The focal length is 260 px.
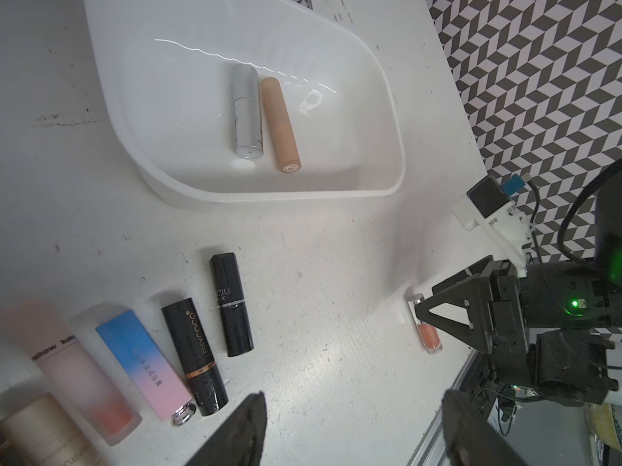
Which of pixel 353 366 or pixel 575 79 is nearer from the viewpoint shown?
pixel 353 366

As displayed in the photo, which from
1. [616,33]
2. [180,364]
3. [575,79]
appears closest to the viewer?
[180,364]

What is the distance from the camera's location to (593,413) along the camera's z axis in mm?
547

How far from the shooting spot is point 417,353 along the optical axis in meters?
0.329

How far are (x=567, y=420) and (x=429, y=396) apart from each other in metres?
0.527

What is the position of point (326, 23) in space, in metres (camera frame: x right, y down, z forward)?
(0.018, -0.192, 0.269)

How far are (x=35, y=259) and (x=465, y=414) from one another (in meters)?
0.244

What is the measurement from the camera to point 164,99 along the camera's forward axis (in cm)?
24.2

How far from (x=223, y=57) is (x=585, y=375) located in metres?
0.515

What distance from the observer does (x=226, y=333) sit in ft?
0.692

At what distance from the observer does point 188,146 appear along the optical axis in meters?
0.242

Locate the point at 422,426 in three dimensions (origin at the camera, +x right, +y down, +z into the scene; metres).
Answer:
(0.144, 0.235, 0.308)

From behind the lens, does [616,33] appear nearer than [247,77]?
No

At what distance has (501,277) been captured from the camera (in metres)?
0.209

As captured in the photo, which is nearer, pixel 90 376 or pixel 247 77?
pixel 90 376

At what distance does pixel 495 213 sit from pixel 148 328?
0.993 ft

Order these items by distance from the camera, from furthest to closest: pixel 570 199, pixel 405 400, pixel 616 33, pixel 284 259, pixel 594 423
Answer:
pixel 594 423 → pixel 570 199 → pixel 616 33 → pixel 405 400 → pixel 284 259

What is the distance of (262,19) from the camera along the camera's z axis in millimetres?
252

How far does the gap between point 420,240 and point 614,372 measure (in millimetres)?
263

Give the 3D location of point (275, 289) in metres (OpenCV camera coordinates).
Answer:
(-0.031, 0.052, 0.252)

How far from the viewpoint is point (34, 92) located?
0.666 ft

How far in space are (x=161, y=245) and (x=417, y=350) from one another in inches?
12.41

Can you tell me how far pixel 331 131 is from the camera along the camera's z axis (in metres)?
0.333
